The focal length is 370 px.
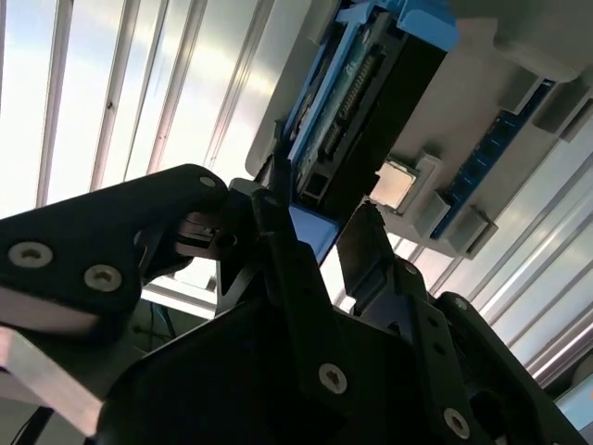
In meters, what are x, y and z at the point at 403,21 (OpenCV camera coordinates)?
(0.030, -0.055, 0.101)

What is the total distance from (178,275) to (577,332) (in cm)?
41.8

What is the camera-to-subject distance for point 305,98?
0.226 meters

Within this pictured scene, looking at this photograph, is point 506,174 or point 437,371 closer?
point 437,371

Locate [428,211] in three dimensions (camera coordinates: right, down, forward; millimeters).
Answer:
(107, -7, 295)

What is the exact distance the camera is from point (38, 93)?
0.265m

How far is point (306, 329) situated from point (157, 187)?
0.172 ft

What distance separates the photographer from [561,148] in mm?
288

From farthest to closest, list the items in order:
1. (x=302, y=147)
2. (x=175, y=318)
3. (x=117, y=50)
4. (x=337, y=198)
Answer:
(x=175, y=318) > (x=117, y=50) > (x=302, y=147) > (x=337, y=198)

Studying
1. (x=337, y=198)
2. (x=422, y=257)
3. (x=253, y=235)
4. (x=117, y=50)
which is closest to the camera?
(x=253, y=235)

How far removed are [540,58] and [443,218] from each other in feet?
0.574

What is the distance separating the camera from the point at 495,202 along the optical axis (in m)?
0.304

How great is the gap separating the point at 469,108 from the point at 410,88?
0.582 feet

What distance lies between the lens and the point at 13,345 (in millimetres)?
63

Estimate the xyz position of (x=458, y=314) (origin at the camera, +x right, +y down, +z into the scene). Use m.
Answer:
(0.049, 0.028, 0.109)

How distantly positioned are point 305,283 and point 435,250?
0.270 m

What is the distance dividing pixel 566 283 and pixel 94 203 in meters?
0.417

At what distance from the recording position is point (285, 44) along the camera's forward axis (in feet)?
0.823

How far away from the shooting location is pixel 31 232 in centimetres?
6.8

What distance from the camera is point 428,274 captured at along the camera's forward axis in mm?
349

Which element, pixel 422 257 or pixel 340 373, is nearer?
pixel 340 373

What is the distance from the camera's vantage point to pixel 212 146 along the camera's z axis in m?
0.286
